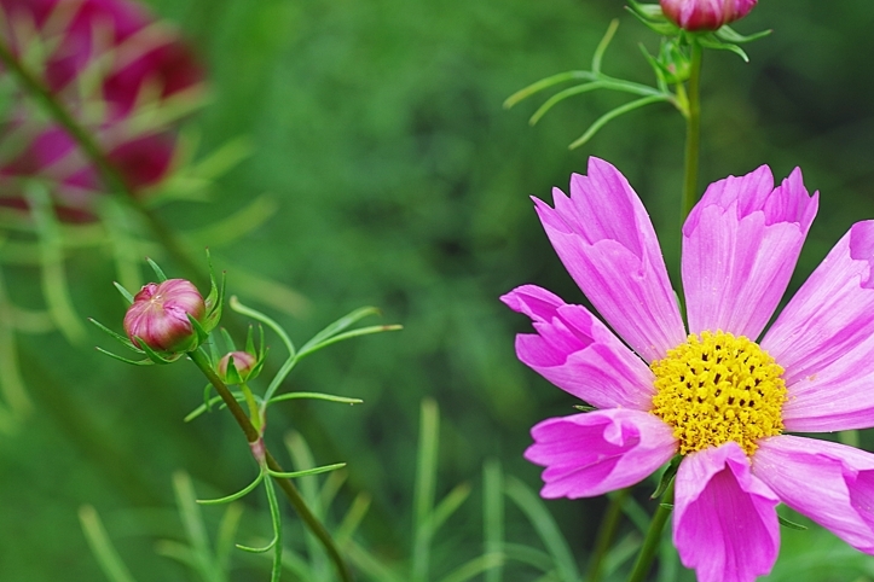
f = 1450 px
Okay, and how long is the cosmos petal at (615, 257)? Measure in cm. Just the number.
2.7
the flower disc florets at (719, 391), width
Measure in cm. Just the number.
1.8
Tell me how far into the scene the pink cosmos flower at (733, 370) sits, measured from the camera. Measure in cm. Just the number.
20.1
